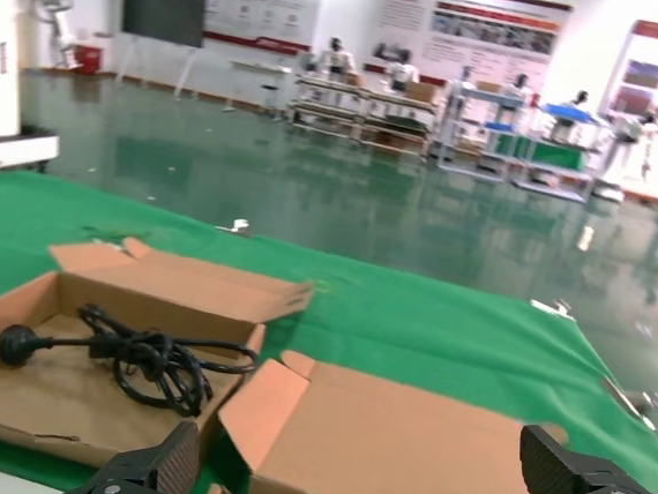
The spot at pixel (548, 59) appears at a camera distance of 5.87 m.
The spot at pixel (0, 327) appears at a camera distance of 0.43 m.
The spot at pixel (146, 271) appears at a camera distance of 0.62 m.
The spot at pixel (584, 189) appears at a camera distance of 6.21 m.
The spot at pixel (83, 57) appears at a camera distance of 6.53 m.
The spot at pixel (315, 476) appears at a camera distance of 0.33 m.
